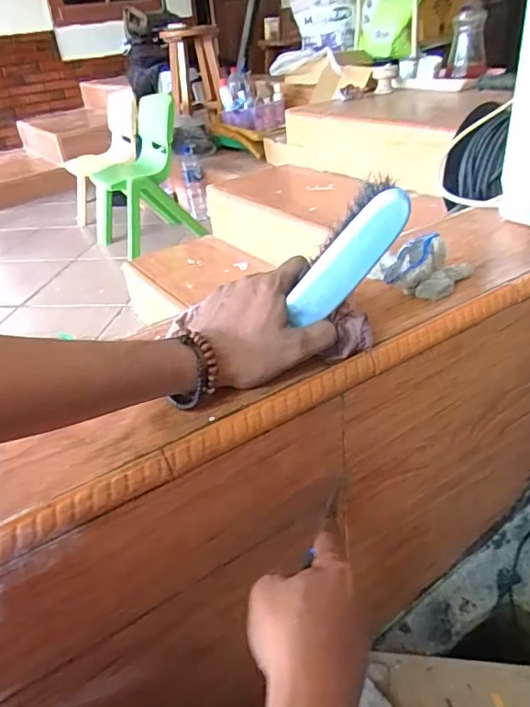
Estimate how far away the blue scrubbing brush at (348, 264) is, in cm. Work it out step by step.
Edges: (398, 187), (301, 327)
True size parallel to the image plane ~ 13.6 cm
Apparent size = sqrt((398 - 301)**2 + (327 - 187)**2) = 170 px
Focal length ~ 520 px
Depth = focal length * true size / apparent size = 520 * 13.6 / 170 = 41.6 cm
